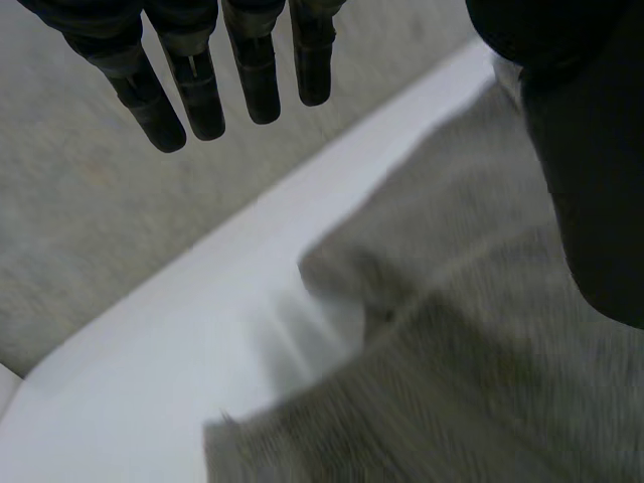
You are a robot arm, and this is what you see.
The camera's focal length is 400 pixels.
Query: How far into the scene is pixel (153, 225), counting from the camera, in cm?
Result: It's about 55.8 centimetres away.
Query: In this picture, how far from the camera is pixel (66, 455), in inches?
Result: I'd say 12.7 inches.
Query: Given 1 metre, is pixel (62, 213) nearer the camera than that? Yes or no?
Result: yes
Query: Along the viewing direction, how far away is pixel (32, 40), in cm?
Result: Approximately 45.3 centimetres.
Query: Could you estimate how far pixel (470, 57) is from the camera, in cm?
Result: The camera is 60.4 centimetres from pixel (470, 57).
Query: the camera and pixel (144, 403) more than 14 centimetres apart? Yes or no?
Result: yes
